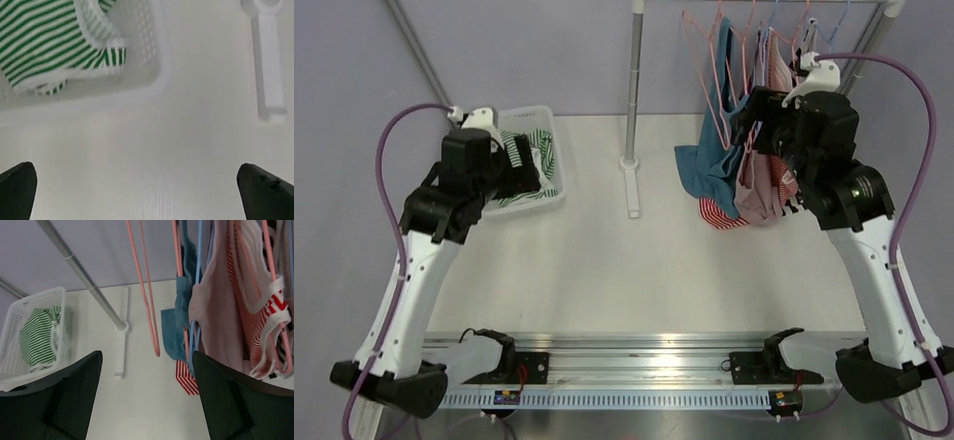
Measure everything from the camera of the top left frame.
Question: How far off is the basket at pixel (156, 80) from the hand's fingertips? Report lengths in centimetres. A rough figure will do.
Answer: About 24 cm

